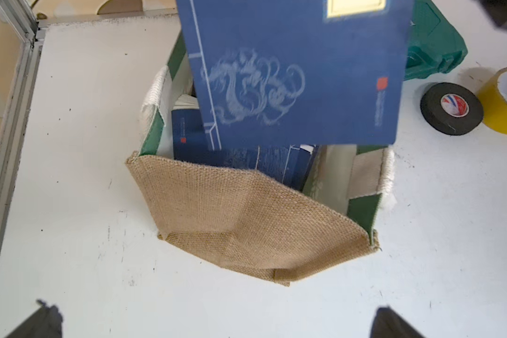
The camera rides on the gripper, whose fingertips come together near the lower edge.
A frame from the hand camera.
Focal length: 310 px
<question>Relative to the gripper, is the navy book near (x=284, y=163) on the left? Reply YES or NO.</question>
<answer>NO.</answer>
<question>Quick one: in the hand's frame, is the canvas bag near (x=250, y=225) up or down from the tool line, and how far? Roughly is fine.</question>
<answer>10 centimeters down.</answer>
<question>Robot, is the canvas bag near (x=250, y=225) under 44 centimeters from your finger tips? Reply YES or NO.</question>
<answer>YES.</answer>
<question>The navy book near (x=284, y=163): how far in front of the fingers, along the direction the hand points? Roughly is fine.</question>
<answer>21 centimeters.</answer>
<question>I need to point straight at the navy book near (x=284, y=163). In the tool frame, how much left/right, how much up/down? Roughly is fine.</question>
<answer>7 centimeters right, 7 centimeters down.</answer>
